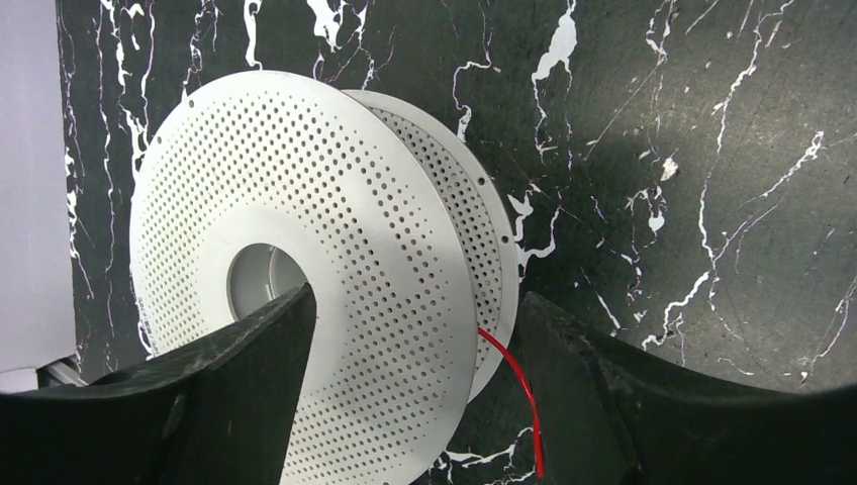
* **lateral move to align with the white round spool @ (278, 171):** 5.4 centimeters left
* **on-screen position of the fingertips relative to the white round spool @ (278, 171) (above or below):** below
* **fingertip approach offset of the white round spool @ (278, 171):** 5.3 centimeters
